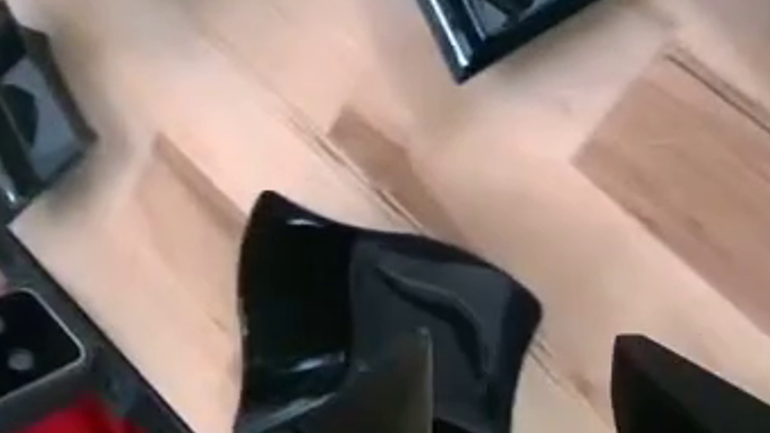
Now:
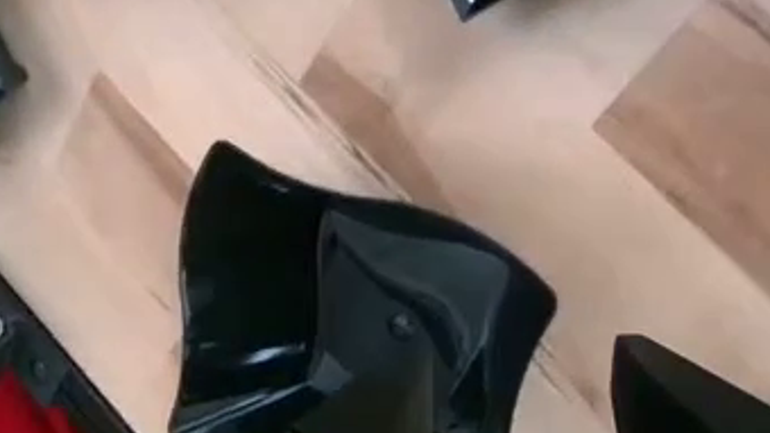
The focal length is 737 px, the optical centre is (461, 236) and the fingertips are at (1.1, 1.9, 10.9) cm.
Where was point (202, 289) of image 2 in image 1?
[256, 312]
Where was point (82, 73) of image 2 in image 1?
[145, 134]
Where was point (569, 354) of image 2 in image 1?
[564, 352]
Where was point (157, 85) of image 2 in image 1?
[209, 141]
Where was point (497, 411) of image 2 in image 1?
[503, 405]
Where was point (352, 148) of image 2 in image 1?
[375, 188]
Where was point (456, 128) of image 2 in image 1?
[459, 168]
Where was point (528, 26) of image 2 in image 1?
[513, 84]
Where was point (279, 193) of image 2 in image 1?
[317, 230]
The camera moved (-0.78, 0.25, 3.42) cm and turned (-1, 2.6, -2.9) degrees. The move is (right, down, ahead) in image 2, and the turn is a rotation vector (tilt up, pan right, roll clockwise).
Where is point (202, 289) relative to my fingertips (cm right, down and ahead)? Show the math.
In image 1: (256, 312)
Lens distortion: small, but there's too little parallax to triangulate reliably
Depth ≈ 17.5 cm
Right of the camera = (x − centre x) × depth / focal length = (202 − 461) × 17.5 / 737 = -6.1 cm
Down from the camera = (y − centre y) × depth / focal length = (289 − 236) × 17.5 / 737 = 1.3 cm
Offset = (right, down, depth) − fingertips = (-6.1, 1.3, 17.5) − (1.1, 1.9, 10.9) = (-7.2, -0.6, 6.6) cm
Between the fingers? no
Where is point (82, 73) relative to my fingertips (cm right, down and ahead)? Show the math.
In image 1: (145, 134)
Lens distortion: small
Without the rotation = (145, 134) rotated by (1, -2.6, 2.9) degrees = (110, 101)
Disparity in x = 110 − 82 = 28 px
Pixels from centre = 110 − 461 = -351 px
Depth = (focal length × move right − pixels from centre × move ahead) / disparity = (737 × (-0.78) − (-351) × 3.42) / 28 = (-574.86 − (-1200.42)) / 28 = 625.56 / 28 = 22.3 cm
Right of the camera = (x − centre x) × depth / focal length = (82 − 461) × 22.3 / 737 = -11.5 cm
Down from the camera = (y − centre y) × depth / focal length = (73 − 236) × 22.3 / 737 = -4.9 cm
Offset = (right, down, depth) − fingertips = (-11.5, -4.9, 22.3) − (1.1, 1.9, 10.9) = (-12.6, -6.8, 11.4) cm
Between the fingers? no
